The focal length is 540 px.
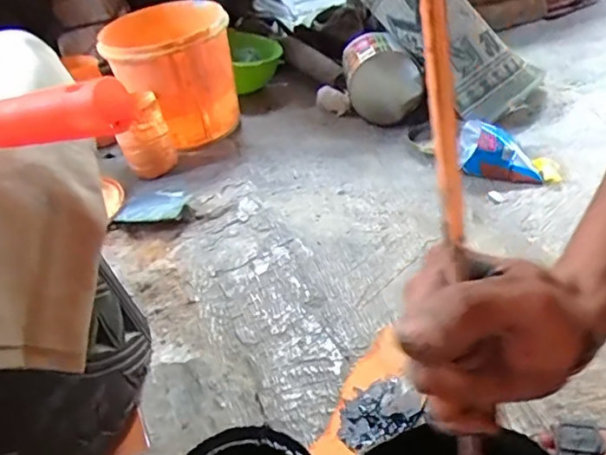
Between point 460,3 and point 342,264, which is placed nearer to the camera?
point 342,264

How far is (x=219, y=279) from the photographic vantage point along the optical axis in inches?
28.33

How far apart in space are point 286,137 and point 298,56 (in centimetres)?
34.7

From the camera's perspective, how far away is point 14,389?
1.429 feet

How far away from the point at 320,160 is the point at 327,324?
1.303 feet

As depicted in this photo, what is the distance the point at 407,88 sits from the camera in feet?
3.559

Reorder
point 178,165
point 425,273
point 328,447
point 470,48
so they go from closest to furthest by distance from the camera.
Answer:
point 425,273, point 328,447, point 178,165, point 470,48

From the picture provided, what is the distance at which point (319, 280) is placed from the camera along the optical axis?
2.282 feet

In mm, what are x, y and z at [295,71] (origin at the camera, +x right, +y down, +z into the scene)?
(-18, -362, 1266)

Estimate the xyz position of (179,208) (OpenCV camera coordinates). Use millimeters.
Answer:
(-186, -28, 823)

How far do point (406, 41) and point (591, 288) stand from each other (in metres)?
0.920

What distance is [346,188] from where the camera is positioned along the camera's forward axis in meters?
0.881

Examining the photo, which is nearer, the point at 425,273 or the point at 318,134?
the point at 425,273

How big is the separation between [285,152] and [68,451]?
1.979 feet

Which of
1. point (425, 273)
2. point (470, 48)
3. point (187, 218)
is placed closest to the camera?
point (425, 273)

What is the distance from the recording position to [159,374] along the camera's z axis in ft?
2.017

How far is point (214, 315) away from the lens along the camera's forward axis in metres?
0.672

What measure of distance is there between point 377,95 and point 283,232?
0.449 metres

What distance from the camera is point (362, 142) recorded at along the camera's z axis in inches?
40.82

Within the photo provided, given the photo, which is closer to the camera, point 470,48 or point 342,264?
point 342,264

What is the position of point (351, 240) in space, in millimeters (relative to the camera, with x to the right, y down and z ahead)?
(68, 19, 767)

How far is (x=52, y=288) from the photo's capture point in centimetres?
38.4

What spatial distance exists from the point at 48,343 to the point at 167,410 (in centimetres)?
22.6
